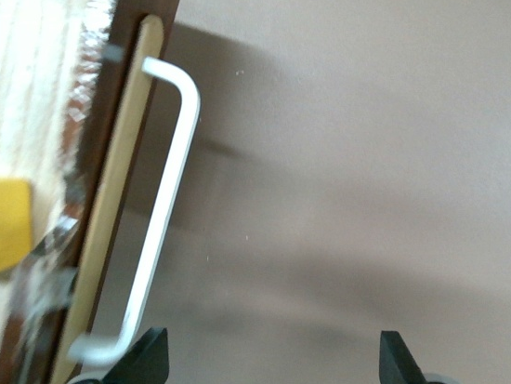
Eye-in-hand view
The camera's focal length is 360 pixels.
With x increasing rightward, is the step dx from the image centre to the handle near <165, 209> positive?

no

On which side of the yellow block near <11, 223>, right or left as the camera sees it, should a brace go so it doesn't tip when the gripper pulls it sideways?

right

